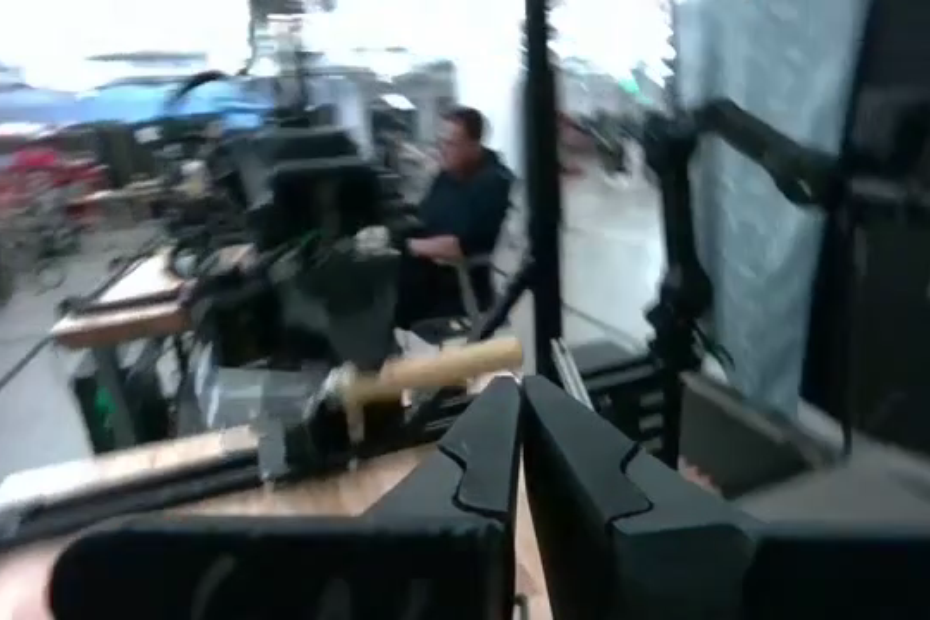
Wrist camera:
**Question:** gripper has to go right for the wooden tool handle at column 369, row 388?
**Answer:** no

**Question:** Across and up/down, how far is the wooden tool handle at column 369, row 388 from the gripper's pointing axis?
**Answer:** 6.6 cm to the left / 8.6 cm down

